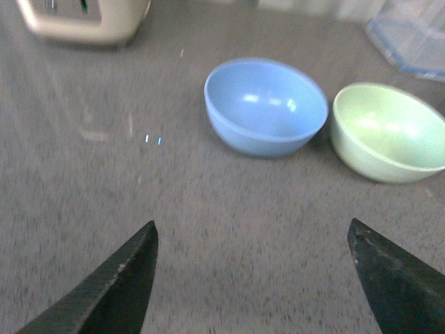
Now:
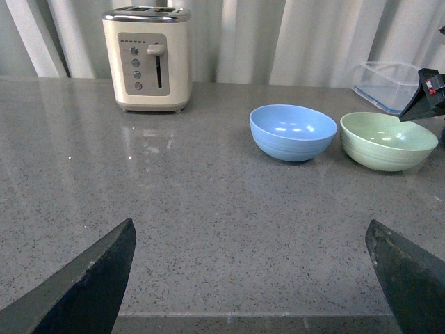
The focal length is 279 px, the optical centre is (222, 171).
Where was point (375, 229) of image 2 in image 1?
on the gripper
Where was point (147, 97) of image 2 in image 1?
[68, 24]
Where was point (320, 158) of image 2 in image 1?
[298, 147]
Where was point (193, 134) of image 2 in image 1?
[134, 91]
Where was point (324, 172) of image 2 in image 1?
[298, 172]
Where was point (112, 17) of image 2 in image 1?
out of view
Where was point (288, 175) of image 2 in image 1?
[248, 177]
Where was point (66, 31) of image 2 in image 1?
out of view
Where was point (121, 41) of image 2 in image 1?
out of view
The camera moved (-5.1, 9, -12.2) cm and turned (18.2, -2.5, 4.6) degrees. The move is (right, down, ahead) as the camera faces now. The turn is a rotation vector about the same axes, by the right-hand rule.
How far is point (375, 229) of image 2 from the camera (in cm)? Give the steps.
Same point in image 1: it moves with the camera, so can't triangulate
Estimated depth ≈ 9.7 cm
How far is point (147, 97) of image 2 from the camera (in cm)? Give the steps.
Same point in image 1: (68, 24)
Lens distortion: small
Without the rotation = (68, 24) rotated by (-18.2, 2.5, -4.6) degrees = (91, 136)
Parallax in x = 91 - 147 = -56 px
Pixels from centre = 91 - 222 = -131 px
Depth = (focal length × move right - pixels from centre × move ahead) / parallax = (279 × (-5.1) - (-131) × (-12.2)) / (-56) = (-1422.9 - 1598.2) / (-56) = -3021.1 / (-56) = 53.9 cm
